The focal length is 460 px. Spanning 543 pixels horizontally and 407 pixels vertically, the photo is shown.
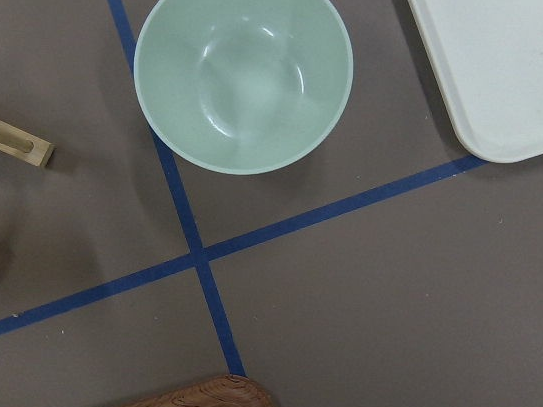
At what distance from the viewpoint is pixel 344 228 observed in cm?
33.0

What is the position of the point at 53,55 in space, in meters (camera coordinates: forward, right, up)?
(0.340, -0.162, 0.110)

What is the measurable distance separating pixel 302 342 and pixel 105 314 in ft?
0.46

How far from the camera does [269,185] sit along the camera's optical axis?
1.089 feet

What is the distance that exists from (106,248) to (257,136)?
13.4cm

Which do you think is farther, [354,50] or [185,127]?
[354,50]

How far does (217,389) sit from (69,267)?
135 mm

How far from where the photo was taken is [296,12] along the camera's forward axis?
0.30m

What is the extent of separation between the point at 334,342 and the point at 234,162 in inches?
5.62

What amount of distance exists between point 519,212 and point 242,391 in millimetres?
228

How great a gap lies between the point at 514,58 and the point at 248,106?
7.65 inches

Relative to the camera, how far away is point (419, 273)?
1.073 ft

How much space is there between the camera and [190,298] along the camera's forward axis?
1.076 feet

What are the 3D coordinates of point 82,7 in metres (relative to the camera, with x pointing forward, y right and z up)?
(0.342, -0.142, 0.147)

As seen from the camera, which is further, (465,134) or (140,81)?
(465,134)

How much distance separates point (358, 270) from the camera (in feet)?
1.07

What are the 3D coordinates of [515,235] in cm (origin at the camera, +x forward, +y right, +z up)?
(32.8, 17.1, -2.2)

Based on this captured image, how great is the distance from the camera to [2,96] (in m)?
0.34

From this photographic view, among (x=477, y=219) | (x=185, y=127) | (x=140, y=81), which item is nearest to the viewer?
(x=140, y=81)

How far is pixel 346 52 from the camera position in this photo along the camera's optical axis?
0.911 ft

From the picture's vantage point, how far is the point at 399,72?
335mm

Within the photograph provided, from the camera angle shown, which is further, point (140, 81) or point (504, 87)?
point (504, 87)

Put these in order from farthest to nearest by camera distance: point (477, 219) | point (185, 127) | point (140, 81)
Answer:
point (477, 219), point (185, 127), point (140, 81)
